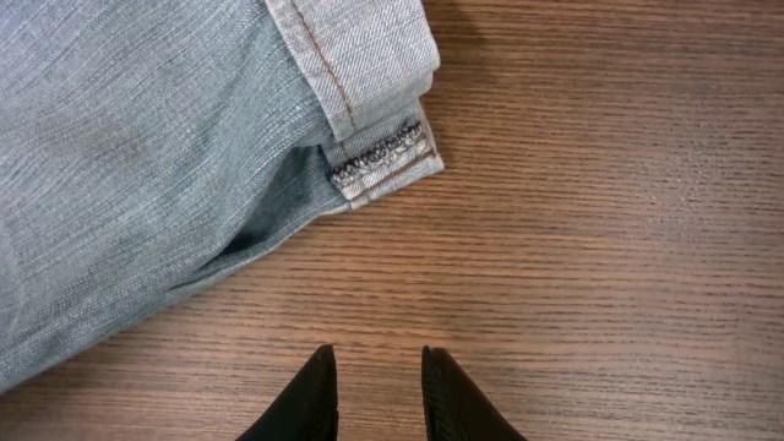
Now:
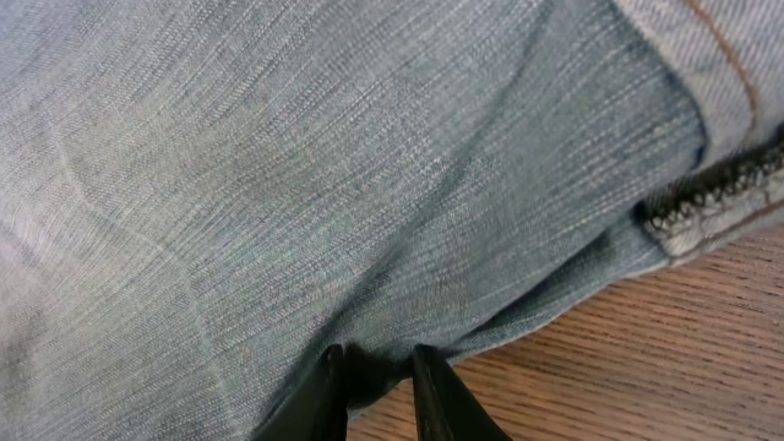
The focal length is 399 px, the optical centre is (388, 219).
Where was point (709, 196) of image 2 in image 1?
moved
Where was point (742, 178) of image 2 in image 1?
moved
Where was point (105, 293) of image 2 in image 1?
out of view
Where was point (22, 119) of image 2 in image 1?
out of view
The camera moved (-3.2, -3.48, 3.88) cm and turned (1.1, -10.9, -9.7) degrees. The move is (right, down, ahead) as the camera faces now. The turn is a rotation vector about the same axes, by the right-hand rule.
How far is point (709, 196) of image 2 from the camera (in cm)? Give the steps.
Same point in image 1: it moved, so can't triangulate
Depth by eye ≈ 8.4 cm
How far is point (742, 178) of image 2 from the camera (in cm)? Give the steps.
Same point in image 1: it moved, so can't triangulate
Depth by eye ≈ 8.3 cm
